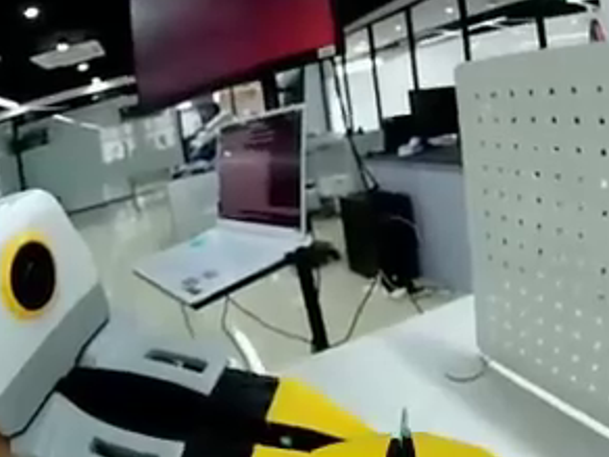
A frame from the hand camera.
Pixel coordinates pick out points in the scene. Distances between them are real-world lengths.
Euclidean the point at (157, 193)–the point at (353, 207) = 3.23 m
the point at (274, 155) camera range = 0.84 m
depth at the point at (378, 207) = 2.68 m
the point at (520, 176) compared to the point at (157, 193), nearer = the point at (520, 176)
farther one between the point at (353, 207) and the point at (518, 13) = the point at (518, 13)
the point at (522, 3) range from camera = 3.38 m
